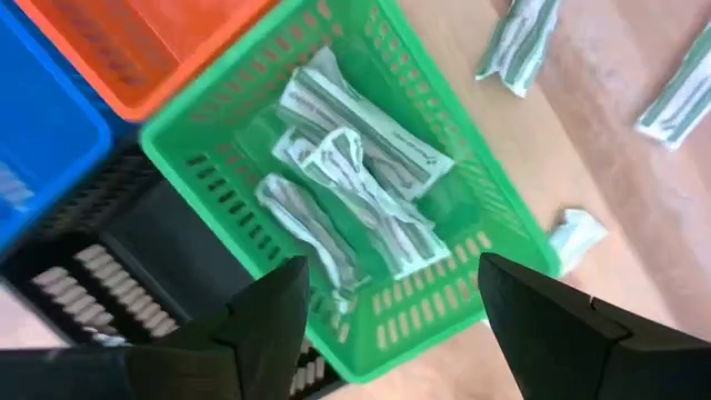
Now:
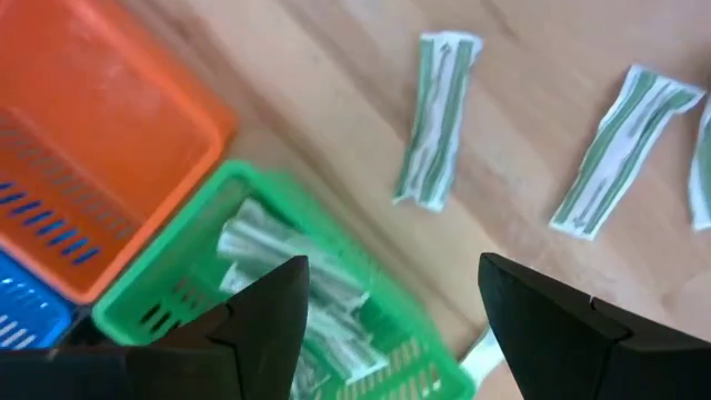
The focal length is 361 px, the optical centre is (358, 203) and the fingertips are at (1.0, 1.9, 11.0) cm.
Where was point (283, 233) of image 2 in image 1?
[354, 95]
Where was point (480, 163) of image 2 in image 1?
[572, 48]
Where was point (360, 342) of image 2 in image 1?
[421, 228]
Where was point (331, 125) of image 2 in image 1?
out of view
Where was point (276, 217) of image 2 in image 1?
[347, 78]
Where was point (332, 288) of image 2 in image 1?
[394, 171]
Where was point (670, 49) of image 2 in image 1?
out of view
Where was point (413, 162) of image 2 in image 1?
[507, 33]
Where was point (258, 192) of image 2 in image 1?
[336, 40]
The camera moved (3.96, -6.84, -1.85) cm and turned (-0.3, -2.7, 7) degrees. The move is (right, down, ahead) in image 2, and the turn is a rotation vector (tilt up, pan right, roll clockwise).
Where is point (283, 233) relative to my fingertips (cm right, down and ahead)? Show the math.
Match in image 1: (354, 95)
Lens distortion: small
With the camera's turn undone = (354, 95) rotated by (0.3, 2.7, -7) degrees = (358, 93)
Shift in y = 93 - 233 = -140 px
Pixels from centre = 93 - 203 = -110 px
Depth = (focal length * move down - pixels from centre * move ahead) / shift = (361 * (-6.84) - (-110) * (-1.85)) / (-140) = (-2469.24 - 203.5) / (-140) = -2672.74 / (-140) = 19.1 cm
Right of the camera = (x - centre x) * depth / focal length = (283 - 358) * 19.1 / 361 = -4.0 cm
Down from the camera = (y - centre y) * depth / focal length = (233 - 203) * 19.1 / 361 = 1.6 cm
From the fingertips = (right, down, depth) - fingertips = (-4.0, 1.6, 19.1) - (1.0, 1.9, 11.0) = (-5.0, -0.3, 8.1) cm
Would the fingertips close on that exact spot? no
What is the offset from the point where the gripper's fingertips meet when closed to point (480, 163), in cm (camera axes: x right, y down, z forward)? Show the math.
Match in image 1: (572, 48)
Lens distortion: small
With the camera's turn undone = (572, 48) rotated by (0.3, 2.7, -7) degrees = (575, 15)
Shift in y = 15 - 163 = -148 px
Pixels from centre = 15 - 203 = -188 px
Depth = (focal length * move down - pixels from centre * move ahead) / shift = (361 * (-6.84) - (-188) * (-1.85)) / (-148) = (-2469.24 - 347.8) / (-148) = -2817.04 / (-148) = 19.0 cm
Right of the camera = (x - centre x) * depth / focal length = (480 - 358) * 19.0 / 361 = 6.4 cm
Down from the camera = (y - centre y) * depth / focal length = (163 - 203) * 19.0 / 361 = -2.1 cm
From the fingertips = (right, down, depth) - fingertips = (6.4, -2.1, 19.0) - (1.0, 1.9, 11.0) = (5.4, -4.0, 8.0) cm
Would the fingertips close on that exact spot? no
